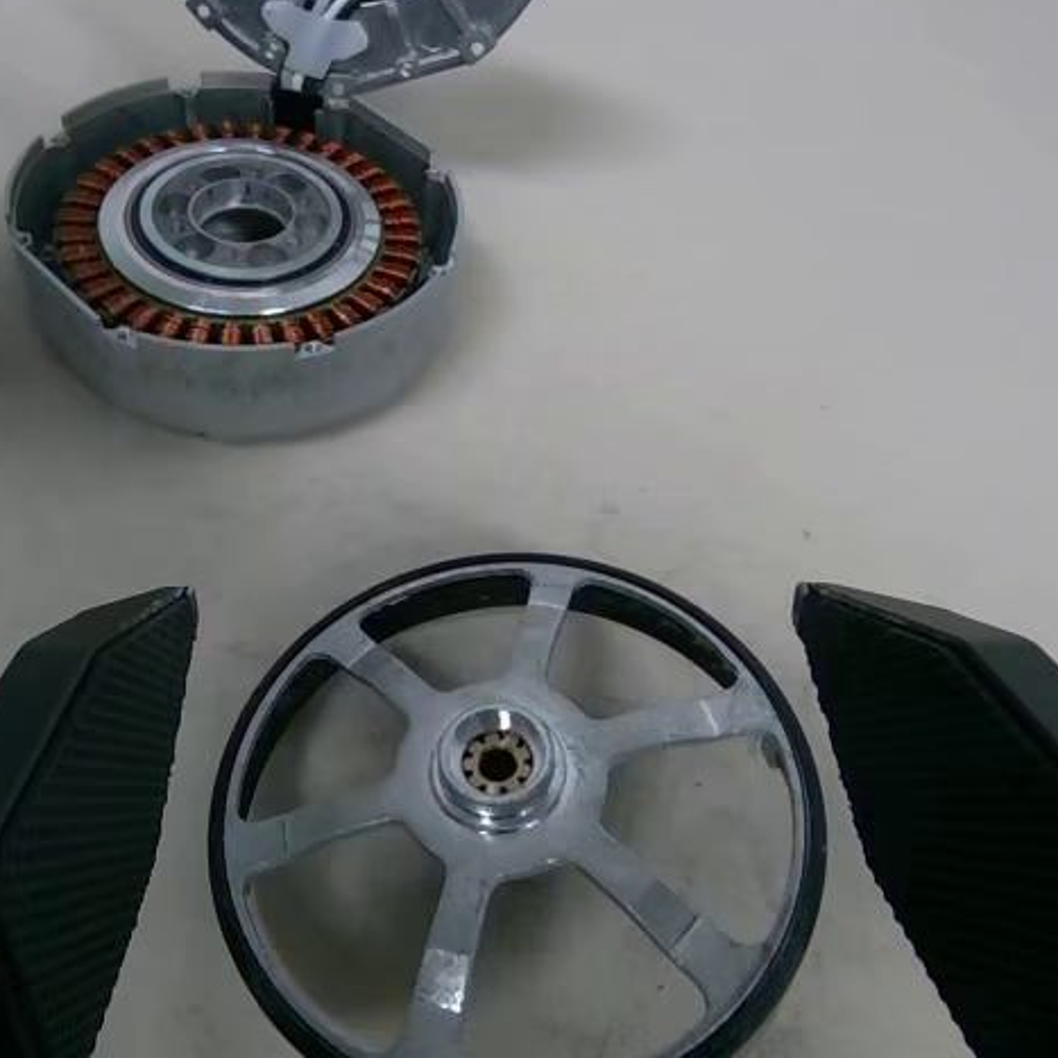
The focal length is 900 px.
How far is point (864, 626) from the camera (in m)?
0.087
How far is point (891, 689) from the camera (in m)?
0.083
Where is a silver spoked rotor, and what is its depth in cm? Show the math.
Location: (497, 785)
Edge pixels: (216, 807), (821, 807)
Span in pixels = 821 − 216 = 605 px
True span ≈ 8.1 cm
Depth = focal length × true span ÷ span in pixels = 900 × 8.1 ÷ 605 = 12.0 cm
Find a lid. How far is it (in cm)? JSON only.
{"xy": [361, 28], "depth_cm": 19.7}
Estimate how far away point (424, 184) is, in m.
0.198
